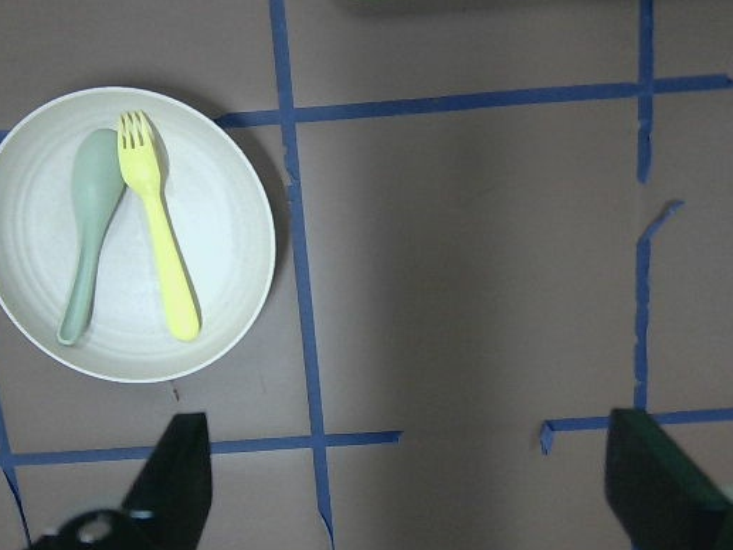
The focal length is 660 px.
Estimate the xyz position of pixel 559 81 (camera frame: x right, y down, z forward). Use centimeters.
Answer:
(12.7, -12.8, 43.7)

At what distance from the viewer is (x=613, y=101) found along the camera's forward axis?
44.1 cm

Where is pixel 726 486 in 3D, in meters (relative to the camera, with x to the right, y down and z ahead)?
(0.275, 0.162, 0.511)

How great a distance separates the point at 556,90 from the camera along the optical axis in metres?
0.439

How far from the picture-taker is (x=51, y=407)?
49.6 centimetres

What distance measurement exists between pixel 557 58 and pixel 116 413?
1.321 ft

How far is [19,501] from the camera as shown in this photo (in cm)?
51.4

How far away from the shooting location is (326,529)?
0.518m

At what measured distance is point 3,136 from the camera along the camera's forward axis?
0.449 m

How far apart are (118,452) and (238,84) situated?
290 mm

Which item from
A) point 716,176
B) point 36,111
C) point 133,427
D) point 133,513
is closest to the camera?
point 133,513

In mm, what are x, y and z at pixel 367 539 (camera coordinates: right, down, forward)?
(1, 206, 520)

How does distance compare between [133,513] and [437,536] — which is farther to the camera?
[437,536]

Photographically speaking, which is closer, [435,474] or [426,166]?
[426,166]

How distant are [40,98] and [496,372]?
371 mm

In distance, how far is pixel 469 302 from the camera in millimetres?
475

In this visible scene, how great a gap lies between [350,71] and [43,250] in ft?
0.812

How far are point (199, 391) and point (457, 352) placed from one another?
0.193 meters

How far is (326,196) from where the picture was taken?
45.8cm

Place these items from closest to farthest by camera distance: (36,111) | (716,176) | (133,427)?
(36,111)
(716,176)
(133,427)

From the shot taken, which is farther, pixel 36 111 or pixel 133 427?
pixel 133 427

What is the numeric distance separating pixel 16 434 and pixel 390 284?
306 mm

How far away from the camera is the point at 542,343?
48.2cm
